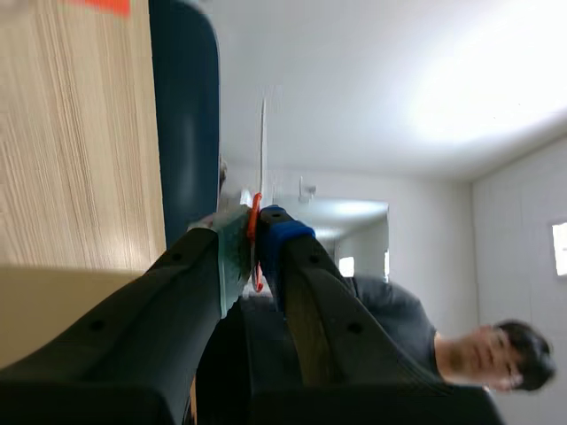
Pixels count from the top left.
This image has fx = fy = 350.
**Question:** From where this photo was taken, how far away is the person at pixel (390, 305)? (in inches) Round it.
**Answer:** 44

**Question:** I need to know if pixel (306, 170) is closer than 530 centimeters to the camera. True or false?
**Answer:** True.

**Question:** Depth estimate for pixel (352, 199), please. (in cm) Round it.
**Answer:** 291

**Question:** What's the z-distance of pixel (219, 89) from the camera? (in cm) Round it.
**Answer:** 58

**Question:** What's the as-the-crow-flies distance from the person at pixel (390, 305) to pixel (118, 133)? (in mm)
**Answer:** 978

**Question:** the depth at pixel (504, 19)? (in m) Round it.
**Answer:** 1.26

